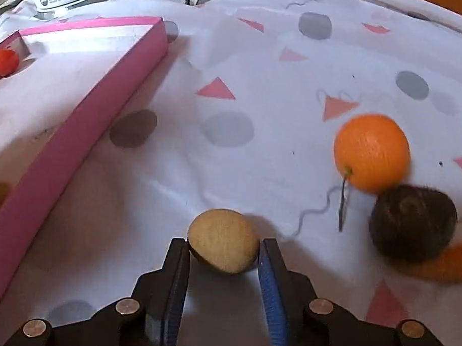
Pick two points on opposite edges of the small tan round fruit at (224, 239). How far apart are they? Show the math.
True size ≈ 2.5 cm
Edges: (211, 267), (238, 212)
Apparent size = √((238 - 211)² + (267 - 212)²) = 61 px
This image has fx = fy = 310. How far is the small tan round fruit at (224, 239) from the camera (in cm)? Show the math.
Depth = focal length · true size / apparent size = 310 · 2.5 / 61 = 12.7 cm
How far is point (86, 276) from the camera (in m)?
0.122
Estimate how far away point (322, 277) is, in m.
0.123
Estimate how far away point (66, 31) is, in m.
0.251
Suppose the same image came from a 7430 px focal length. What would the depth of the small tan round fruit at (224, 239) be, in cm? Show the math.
Depth = focal length · true size / apparent size = 7430 · 2.5 / 61 = 304.5 cm
